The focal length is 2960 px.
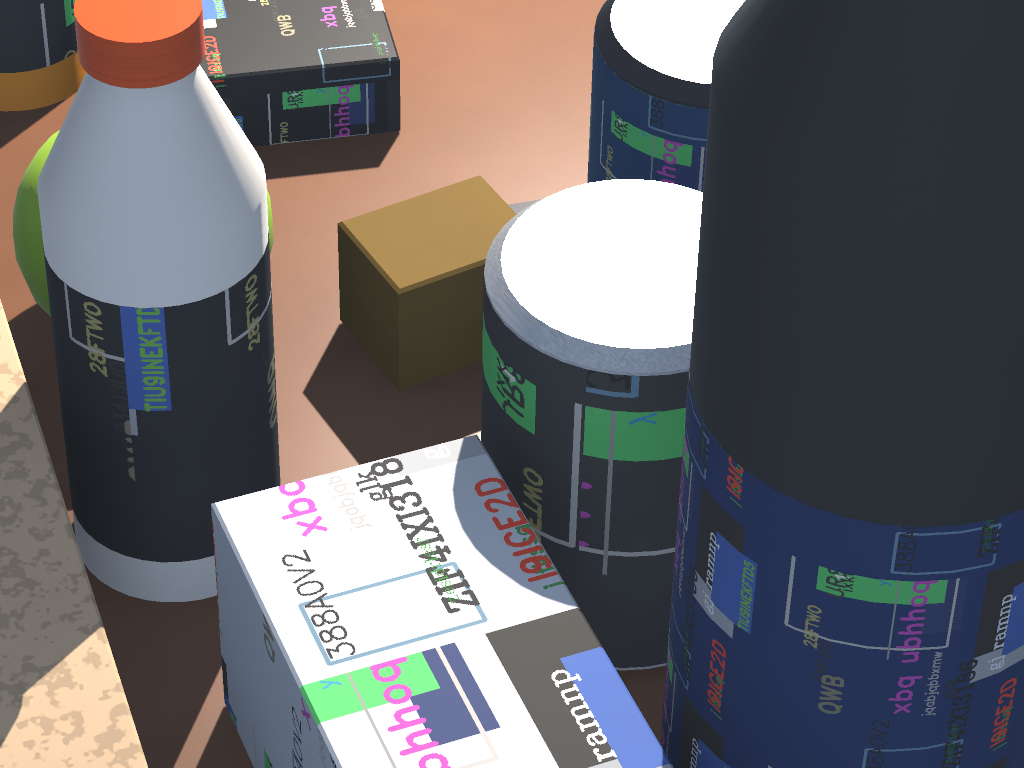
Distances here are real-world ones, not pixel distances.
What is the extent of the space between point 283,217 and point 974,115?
16.04 inches

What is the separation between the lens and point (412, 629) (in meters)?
0.680

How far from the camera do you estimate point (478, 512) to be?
27.94 inches

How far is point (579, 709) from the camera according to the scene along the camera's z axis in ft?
2.173

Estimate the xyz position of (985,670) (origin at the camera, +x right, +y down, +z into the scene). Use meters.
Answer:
(0.100, 0.060, 0.623)

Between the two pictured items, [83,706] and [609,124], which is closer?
[83,706]

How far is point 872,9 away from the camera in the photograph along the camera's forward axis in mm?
534

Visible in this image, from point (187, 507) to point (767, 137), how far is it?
0.262 m

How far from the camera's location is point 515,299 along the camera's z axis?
0.710 m

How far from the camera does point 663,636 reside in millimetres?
758

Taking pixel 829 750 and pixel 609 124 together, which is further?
pixel 609 124

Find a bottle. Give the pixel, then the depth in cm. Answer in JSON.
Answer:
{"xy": [157, 300], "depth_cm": 71.7}

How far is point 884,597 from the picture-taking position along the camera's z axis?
0.602 metres

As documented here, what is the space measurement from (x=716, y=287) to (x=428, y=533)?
0.471 feet

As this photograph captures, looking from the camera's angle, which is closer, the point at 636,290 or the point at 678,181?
the point at 636,290

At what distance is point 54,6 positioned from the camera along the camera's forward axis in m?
0.931

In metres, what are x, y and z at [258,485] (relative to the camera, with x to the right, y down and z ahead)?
(-0.066, 0.027, 0.775)

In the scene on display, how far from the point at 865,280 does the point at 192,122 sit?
21.2 centimetres
